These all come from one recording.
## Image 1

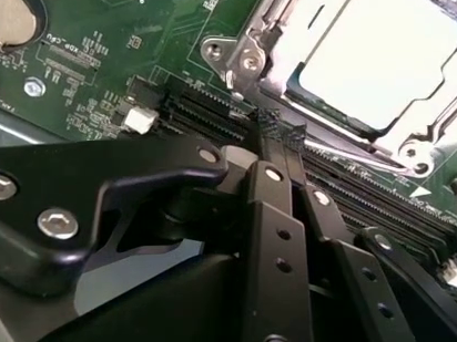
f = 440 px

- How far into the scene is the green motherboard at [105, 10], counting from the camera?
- Looks like 14.8 cm.
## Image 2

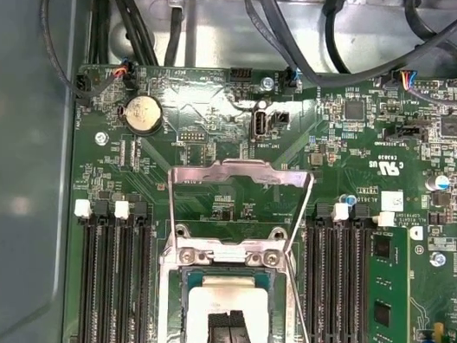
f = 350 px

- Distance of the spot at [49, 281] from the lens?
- Around 16.7 cm.
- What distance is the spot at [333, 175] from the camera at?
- 20.2 cm, roughly.
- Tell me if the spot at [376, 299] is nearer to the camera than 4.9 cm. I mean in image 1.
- No
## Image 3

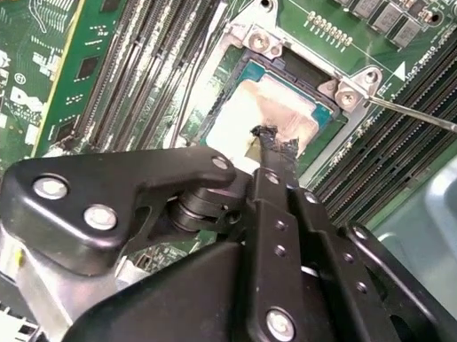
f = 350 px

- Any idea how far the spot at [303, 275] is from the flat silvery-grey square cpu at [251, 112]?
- Straight line: 8.9 cm.
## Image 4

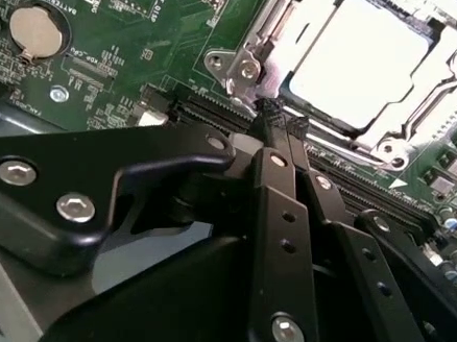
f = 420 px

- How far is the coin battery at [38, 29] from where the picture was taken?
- Somewhere near 15.8 cm.
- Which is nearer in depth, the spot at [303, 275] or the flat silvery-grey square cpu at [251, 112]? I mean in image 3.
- The spot at [303, 275], I think.
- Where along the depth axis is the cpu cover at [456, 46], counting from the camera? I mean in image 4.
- I'd estimate 14.9 cm.
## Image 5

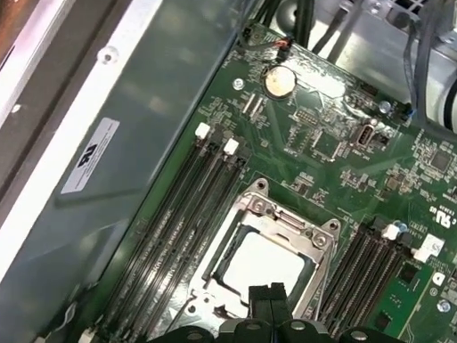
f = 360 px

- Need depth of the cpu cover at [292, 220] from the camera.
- 22.9 cm from the camera.
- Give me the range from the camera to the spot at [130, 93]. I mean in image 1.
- It's 16.5 cm away.
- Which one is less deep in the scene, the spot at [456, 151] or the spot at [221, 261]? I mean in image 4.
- The spot at [221, 261] is the nearer one.
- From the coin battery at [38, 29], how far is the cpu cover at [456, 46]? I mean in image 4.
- They're about 15.8 cm apart.
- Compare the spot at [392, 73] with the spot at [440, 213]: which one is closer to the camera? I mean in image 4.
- The nearer one is the spot at [392, 73].
